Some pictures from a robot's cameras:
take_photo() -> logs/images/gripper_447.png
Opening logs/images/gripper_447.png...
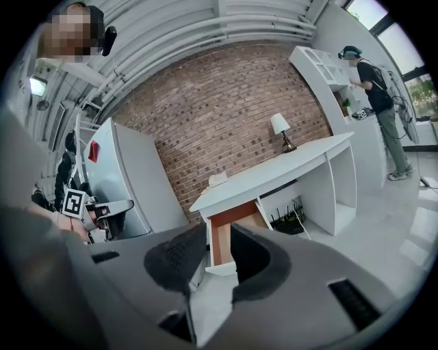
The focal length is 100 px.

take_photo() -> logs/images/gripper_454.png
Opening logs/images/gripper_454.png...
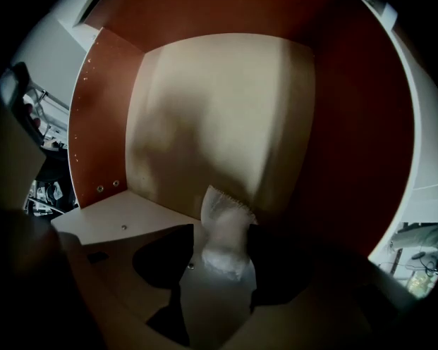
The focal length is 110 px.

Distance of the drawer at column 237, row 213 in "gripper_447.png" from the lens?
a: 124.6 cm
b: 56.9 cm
b
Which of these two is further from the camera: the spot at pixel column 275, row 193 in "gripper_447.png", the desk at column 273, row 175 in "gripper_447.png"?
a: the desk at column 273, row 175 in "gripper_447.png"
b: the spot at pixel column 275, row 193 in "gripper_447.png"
b
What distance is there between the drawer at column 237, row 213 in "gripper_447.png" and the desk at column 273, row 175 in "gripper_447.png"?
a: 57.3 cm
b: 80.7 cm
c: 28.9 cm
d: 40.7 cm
c
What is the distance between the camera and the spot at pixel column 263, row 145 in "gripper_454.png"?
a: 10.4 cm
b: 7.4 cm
a
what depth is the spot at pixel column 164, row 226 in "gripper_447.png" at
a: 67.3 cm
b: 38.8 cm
a
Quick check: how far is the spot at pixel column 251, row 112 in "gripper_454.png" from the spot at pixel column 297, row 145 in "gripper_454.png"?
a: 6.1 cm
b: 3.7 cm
a
